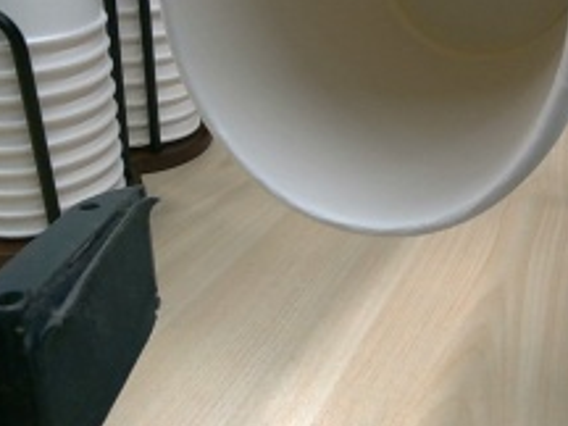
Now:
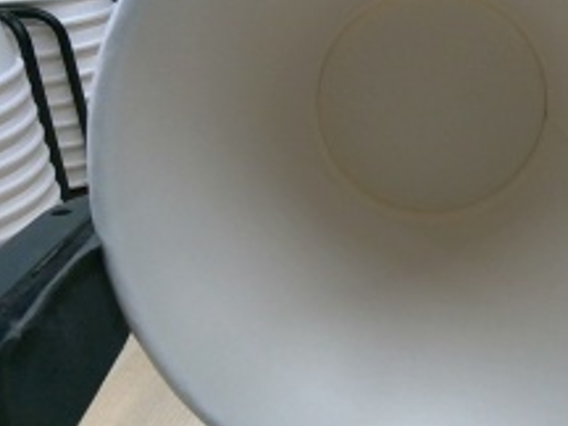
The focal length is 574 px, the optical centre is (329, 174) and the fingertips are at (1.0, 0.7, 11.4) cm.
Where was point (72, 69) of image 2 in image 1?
[147, 30]
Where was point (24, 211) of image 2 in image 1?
[91, 160]
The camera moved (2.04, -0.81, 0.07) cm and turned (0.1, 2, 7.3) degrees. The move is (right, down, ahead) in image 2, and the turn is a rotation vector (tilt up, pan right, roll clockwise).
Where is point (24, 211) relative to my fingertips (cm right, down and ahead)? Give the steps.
Match in image 1: (91, 160)
Lens distortion: small
Corrected for the turn = (91, 160) rotated by (-0.1, -2, -7.3) degrees = (67, 193)
Shift in x = 67 - 24 = 43 px
Pixels from centre = 67 - 329 = -262 px
Depth = (focal length * move right - pixels from centre * move ahead) / shift = (574 * 2.04 - (-262) * 0.07) / 43 = (1170.96 - (-18.34)) / 43 = 1189.3 / 43 = 27.7 cm
Right of the camera = (x - centre x) * depth / focal length = (24 - 329) * 27.7 / 574 = -14.7 cm
Down from the camera = (y - centre y) * depth / focal length = (211 - 174) * 27.7 / 574 = 1.8 cm
From the fingertips = (right, down, depth) - fingertips = (-14.7, 1.8, 27.7) - (1.0, 0.7, 11.4) = (-15.7, 1.1, 16.3) cm
Between the fingers? no
